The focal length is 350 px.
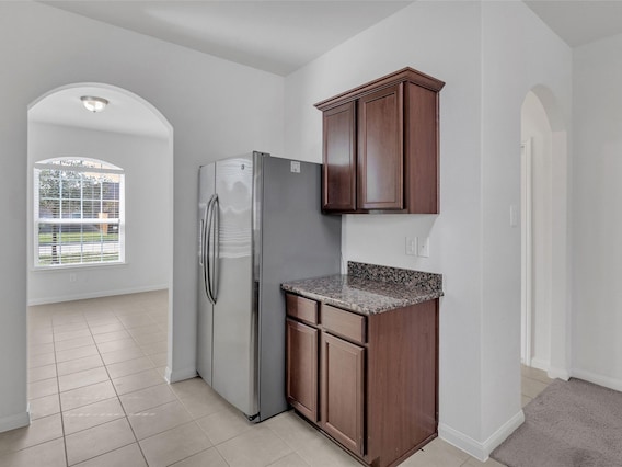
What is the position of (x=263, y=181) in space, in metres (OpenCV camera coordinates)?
(-0.32, -0.36, 2.44)

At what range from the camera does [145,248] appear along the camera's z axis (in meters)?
6.84

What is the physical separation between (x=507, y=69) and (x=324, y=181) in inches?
55.7

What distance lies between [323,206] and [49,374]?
114 inches

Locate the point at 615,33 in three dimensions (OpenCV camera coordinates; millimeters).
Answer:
(2439, -1597, 2742)

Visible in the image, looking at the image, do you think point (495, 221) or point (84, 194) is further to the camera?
point (84, 194)

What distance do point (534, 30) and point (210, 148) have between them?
2.76 meters

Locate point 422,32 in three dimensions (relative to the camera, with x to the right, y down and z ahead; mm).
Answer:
(757, -1365, 2381)

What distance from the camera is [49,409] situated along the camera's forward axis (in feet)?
8.78

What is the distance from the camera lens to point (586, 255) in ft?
9.74

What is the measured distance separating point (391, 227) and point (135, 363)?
2801mm

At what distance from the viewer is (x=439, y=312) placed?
2267mm

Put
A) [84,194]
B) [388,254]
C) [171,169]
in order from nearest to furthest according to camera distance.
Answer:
[388,254]
[171,169]
[84,194]

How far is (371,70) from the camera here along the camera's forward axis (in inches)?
109

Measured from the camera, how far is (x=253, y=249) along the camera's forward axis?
8.03 feet

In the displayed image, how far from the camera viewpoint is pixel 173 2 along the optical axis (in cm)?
254

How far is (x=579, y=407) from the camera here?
257 centimetres

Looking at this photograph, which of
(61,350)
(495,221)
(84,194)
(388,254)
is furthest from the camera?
(84,194)

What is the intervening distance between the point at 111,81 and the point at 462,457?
141 inches

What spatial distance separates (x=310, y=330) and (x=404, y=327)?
620mm

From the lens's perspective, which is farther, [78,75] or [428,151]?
[78,75]

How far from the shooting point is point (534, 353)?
331 cm

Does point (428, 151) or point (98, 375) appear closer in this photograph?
point (428, 151)
